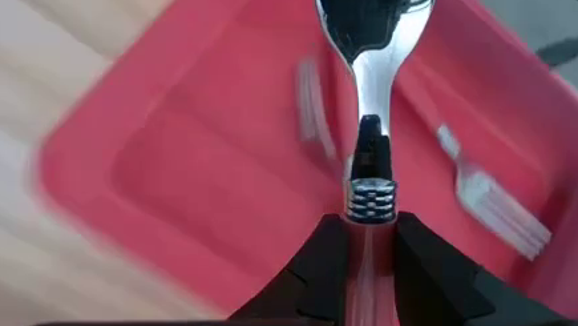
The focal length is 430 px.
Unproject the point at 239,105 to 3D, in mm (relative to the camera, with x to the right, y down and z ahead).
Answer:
(-27, -32, 244)

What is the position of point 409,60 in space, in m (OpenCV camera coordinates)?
(0.076, -0.064, 0.263)

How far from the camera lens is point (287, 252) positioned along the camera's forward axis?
0.245 m

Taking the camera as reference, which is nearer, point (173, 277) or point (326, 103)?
point (173, 277)

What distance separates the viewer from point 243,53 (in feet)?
0.808

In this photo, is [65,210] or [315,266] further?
[65,210]

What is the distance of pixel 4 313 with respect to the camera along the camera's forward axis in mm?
216

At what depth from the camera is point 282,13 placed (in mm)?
252

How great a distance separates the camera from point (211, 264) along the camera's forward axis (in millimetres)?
236

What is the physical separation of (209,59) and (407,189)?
0.457 feet

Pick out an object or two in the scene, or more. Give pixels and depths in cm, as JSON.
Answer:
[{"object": "red tray", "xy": [189, 168], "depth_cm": 23.7}, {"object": "red-handled fork", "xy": [374, 7], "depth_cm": 10.7}]

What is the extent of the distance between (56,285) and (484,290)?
0.215 metres

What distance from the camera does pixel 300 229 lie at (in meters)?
0.247

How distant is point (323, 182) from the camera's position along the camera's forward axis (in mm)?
251

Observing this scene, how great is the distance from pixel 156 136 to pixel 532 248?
23.5 centimetres

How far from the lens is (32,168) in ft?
0.728

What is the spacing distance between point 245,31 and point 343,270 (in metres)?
0.198

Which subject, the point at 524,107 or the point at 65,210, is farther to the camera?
the point at 524,107
